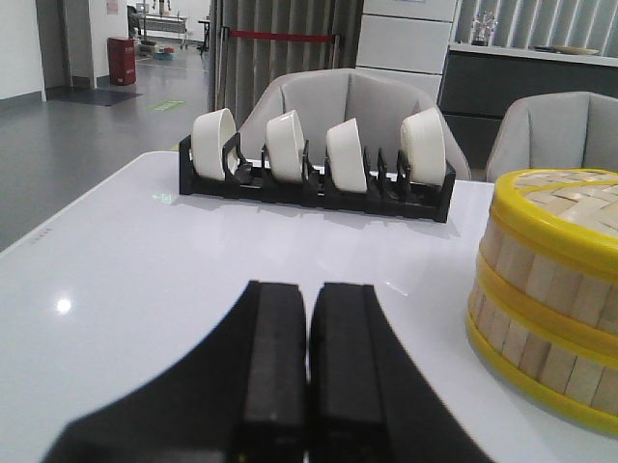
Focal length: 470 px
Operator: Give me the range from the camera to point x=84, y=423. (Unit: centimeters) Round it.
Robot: 7 centimeters.
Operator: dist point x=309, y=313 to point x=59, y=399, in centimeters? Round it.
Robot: 21 centimeters.
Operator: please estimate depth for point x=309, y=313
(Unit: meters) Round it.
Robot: 0.44 meters.
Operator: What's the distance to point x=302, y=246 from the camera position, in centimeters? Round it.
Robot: 59 centimeters.
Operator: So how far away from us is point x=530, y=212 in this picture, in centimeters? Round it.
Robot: 36 centimeters.
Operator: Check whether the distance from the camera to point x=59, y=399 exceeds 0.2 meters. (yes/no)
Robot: Yes.
